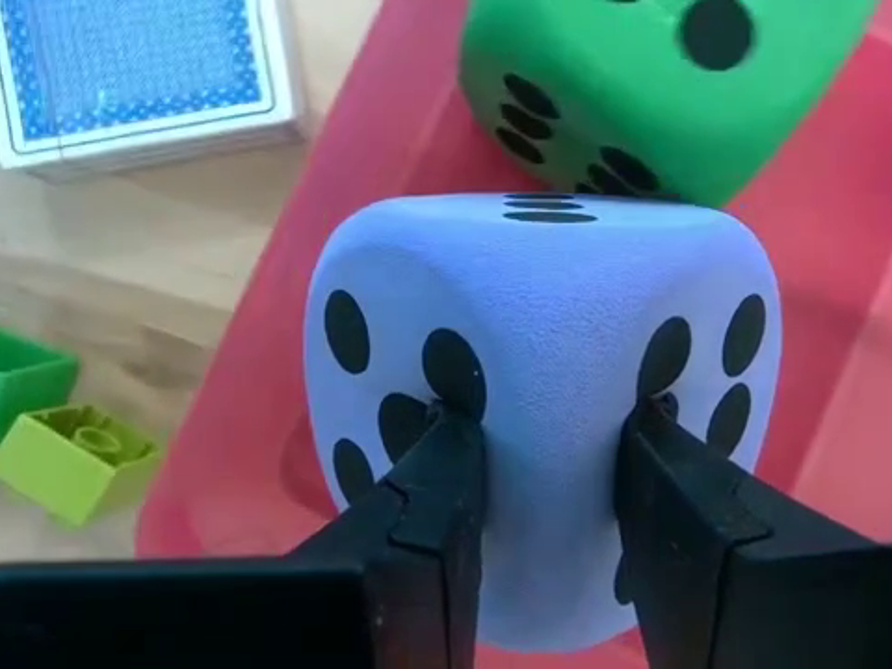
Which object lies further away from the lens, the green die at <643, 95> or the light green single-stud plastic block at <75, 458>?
the light green single-stud plastic block
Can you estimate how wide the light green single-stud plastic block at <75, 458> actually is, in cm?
4.0cm
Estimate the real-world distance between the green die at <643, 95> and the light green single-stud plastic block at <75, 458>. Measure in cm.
17.8cm
